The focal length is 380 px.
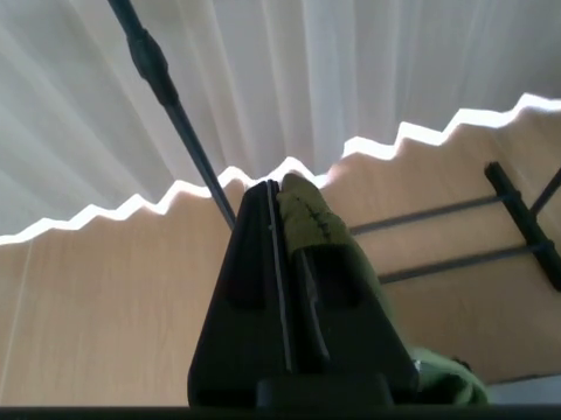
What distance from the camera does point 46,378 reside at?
1.08 m

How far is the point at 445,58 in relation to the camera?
105.6cm

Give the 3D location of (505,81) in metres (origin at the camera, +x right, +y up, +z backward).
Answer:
(0.648, 0.376, -1.169)

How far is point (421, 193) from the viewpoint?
47.92 inches

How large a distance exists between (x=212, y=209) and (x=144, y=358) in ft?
1.67

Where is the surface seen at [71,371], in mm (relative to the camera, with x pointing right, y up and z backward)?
(-616, -477, -1078)

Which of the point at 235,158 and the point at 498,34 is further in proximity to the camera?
the point at 235,158

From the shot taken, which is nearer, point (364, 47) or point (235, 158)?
point (364, 47)

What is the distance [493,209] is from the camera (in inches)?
45.19

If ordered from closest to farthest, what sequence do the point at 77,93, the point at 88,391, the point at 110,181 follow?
the point at 77,93, the point at 88,391, the point at 110,181

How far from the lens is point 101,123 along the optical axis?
0.99 meters

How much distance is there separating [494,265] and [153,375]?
3.183 feet

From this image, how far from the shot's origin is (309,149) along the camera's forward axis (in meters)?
1.20

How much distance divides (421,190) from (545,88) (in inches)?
19.11

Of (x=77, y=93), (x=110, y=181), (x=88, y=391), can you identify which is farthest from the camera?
(x=110, y=181)

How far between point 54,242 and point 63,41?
2.616 ft

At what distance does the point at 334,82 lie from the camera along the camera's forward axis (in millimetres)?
1025

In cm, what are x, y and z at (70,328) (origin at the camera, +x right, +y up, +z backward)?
(-66.2, -37.3, -115.2)

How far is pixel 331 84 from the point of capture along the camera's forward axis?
1022 mm

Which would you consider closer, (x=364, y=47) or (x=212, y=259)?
(x=364, y=47)

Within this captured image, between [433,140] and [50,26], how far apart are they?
1.13 metres

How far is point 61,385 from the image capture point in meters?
1.06

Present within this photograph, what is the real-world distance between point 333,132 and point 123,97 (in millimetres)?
600
